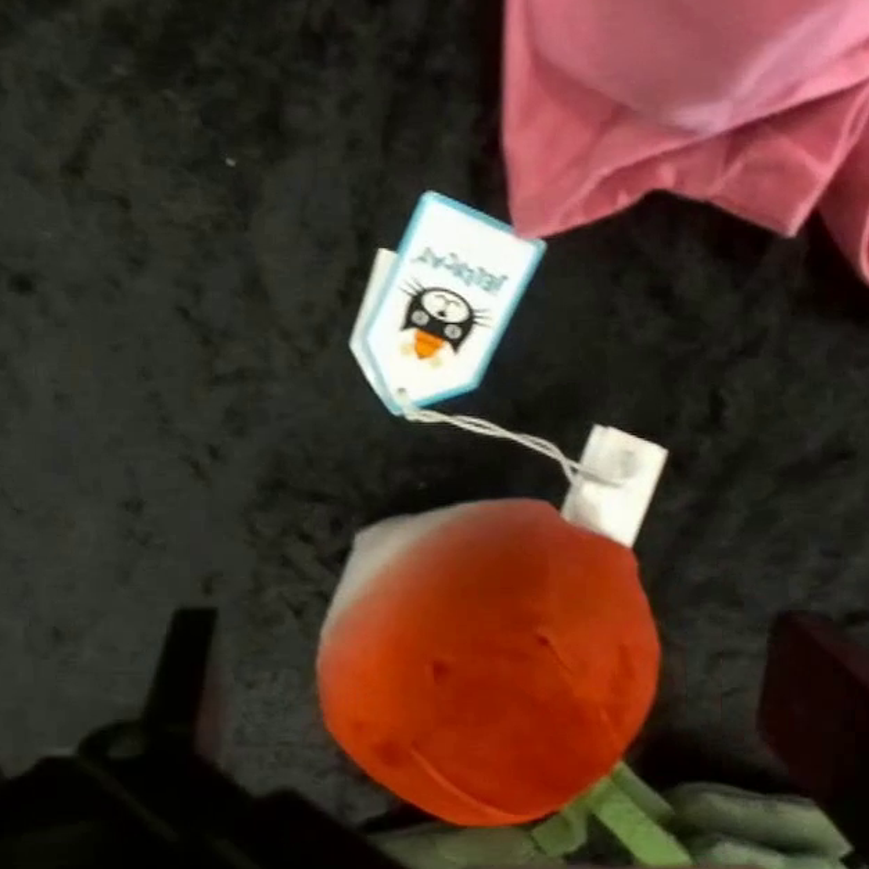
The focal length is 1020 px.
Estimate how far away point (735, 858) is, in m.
0.314
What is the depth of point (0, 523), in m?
0.287
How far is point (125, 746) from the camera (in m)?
0.114
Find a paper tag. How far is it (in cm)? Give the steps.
Pixel: (433, 320)
Opposite edges: (386, 403), (480, 213)
Size in pixels = sqrt((480 - 386)**2 + (403 - 213)**2) = 212 px
Actual size ~ 5.4 cm
Depth = focal length * actual size / size in pixels = 1020 * 5.4 / 212 = 26.0 cm
